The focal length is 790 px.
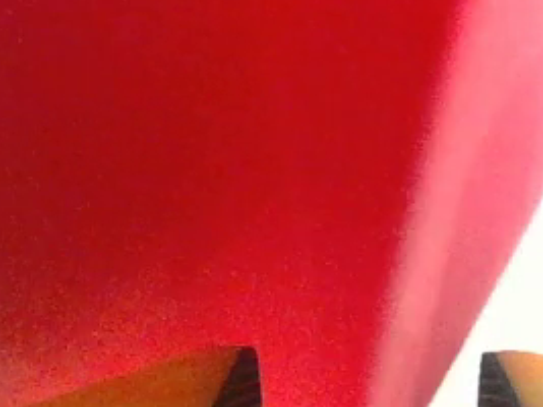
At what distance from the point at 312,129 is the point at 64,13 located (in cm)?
4.1

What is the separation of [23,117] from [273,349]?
63 millimetres

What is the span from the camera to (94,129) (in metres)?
0.074

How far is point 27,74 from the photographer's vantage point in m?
0.066

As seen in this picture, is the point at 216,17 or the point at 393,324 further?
the point at 393,324

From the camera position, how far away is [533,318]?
0.753 feet

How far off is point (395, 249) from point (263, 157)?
47mm

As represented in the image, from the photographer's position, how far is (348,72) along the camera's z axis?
99 millimetres

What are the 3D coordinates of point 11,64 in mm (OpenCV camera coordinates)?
(-20, -11, 64)

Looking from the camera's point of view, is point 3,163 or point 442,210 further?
point 442,210

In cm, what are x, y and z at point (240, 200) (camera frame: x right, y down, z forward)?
(-0.3, -0.1, 9.6)

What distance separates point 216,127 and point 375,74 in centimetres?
2.7

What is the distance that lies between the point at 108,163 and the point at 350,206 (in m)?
0.047

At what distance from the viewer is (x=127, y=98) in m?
0.075

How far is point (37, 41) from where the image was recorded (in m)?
0.065

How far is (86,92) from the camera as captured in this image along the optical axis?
71 mm

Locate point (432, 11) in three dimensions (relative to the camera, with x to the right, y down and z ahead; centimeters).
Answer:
(2.2, -2.6, 10.4)

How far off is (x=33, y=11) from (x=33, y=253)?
0.024 metres

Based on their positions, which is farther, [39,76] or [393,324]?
[393,324]

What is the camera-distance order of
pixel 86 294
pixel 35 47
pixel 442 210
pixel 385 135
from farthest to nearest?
pixel 442 210, pixel 385 135, pixel 86 294, pixel 35 47

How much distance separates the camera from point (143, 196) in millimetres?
84

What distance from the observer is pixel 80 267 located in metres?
0.082

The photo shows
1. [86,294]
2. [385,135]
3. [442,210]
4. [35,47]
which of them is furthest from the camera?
[442,210]
